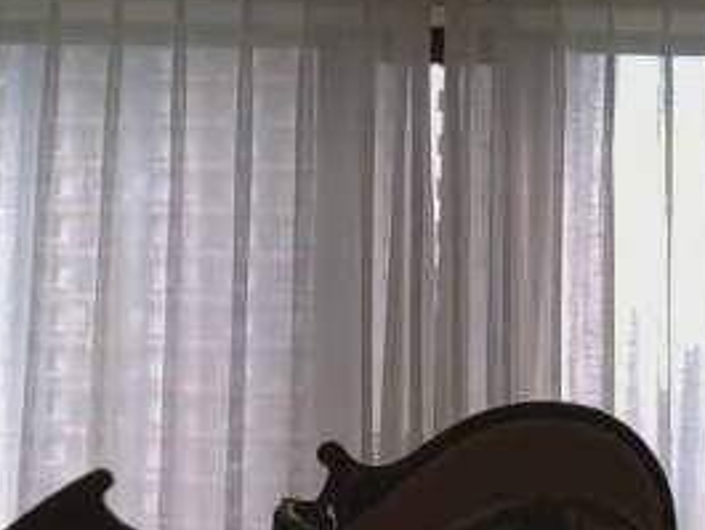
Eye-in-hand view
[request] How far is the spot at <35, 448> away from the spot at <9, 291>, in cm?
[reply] 46
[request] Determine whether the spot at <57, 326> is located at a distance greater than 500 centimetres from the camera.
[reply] No
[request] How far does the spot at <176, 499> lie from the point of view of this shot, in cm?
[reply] 290
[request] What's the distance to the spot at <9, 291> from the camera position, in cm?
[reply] 302
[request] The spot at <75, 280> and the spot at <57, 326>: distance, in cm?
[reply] 14
